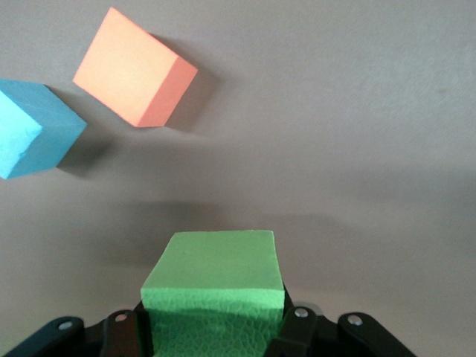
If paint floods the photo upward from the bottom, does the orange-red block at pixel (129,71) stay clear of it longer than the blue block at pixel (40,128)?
yes
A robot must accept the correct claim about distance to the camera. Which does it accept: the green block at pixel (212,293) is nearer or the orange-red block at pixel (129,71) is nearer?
the green block is nearer
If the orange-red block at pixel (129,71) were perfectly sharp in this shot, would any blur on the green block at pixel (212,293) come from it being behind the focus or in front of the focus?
in front of the focus
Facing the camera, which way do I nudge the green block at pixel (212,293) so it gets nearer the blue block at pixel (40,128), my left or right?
right
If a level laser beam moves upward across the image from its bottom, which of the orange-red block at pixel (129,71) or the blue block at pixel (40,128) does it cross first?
the blue block
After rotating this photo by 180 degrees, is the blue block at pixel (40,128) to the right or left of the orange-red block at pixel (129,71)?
right
